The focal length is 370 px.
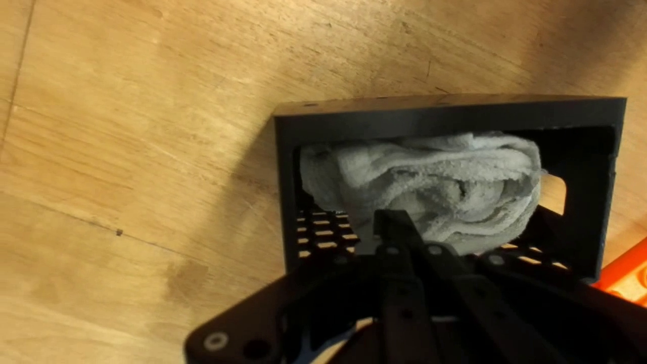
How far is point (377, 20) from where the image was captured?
9.86 inches

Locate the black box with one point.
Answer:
(444,119)

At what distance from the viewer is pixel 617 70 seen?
274 millimetres

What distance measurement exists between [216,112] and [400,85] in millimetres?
130

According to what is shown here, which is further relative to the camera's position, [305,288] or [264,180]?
[264,180]

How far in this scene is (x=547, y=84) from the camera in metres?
0.272

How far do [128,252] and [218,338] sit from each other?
0.736ft

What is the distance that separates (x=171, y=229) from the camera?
0.273 metres

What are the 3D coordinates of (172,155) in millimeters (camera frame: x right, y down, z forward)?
(-107, -20, 260)

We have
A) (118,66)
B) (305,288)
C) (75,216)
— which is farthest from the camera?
(75,216)

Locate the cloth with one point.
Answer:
[455,182]

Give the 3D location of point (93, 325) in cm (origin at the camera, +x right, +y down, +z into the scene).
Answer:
(-17.8, 10.9, 28.6)

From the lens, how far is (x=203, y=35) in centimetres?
24.3

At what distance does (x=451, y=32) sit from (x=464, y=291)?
0.214 m

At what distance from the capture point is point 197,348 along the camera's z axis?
8.3cm

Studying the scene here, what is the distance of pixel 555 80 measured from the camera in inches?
10.69

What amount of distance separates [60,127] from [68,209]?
0.191 feet

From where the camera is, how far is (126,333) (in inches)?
11.43
